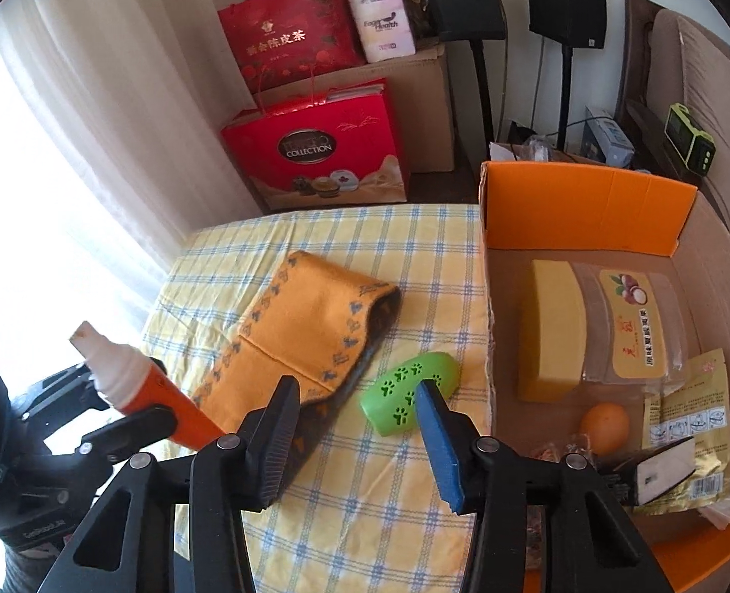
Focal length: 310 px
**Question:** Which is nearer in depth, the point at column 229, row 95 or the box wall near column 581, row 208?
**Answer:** box wall near column 581, row 208

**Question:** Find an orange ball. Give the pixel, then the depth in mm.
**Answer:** column 605, row 422, 140 mm

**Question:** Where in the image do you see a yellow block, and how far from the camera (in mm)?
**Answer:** column 550, row 332, 156 mm

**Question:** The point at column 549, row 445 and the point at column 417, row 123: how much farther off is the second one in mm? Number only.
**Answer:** 363

